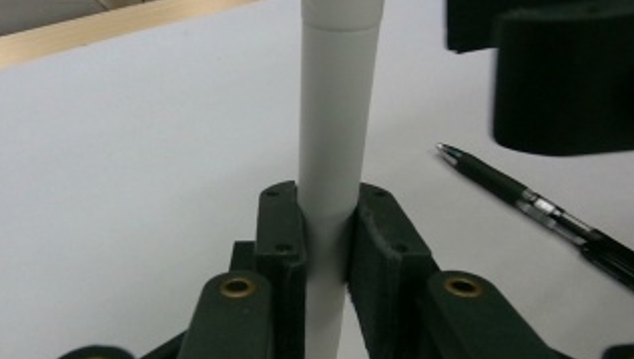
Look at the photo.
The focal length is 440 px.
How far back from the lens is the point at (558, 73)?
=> 70 millimetres
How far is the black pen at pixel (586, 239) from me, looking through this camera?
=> 224 millimetres
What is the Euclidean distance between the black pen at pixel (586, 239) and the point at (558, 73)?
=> 187 millimetres
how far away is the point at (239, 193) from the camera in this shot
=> 233 millimetres
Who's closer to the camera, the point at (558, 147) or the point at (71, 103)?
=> the point at (558, 147)
